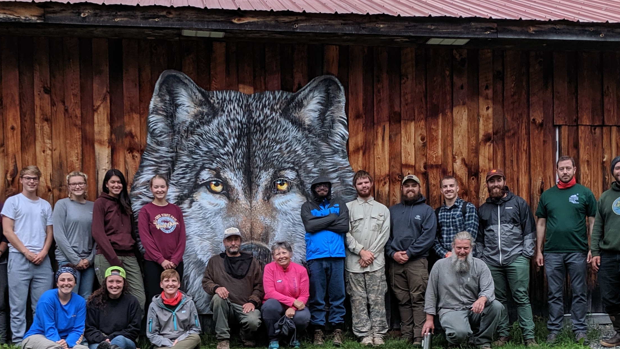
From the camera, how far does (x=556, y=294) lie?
5659 millimetres

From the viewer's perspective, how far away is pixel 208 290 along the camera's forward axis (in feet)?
17.1

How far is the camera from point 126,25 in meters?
4.78

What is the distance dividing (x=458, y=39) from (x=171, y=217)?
319 cm

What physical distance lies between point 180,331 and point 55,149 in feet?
7.24

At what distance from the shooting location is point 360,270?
5553 millimetres

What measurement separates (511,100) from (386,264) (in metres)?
2.24

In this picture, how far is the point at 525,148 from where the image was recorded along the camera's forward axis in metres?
6.33

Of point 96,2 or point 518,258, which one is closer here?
point 96,2

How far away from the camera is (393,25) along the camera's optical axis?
17.2 feet

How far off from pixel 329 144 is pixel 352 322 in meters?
1.79

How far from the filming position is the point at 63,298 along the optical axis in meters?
4.52

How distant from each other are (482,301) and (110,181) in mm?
3454

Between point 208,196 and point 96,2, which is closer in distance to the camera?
point 96,2

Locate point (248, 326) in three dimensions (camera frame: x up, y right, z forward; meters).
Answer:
(-1.35, -0.55, 5.12)

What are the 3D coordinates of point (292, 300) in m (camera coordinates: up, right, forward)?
(-1.13, -0.16, 5.21)

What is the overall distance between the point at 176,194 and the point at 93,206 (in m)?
0.84

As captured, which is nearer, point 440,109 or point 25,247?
point 25,247

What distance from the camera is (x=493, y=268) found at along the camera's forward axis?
18.6 ft

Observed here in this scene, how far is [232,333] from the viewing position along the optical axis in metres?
5.54

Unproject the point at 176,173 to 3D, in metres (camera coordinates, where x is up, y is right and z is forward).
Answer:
(0.01, -1.33, 5.69)
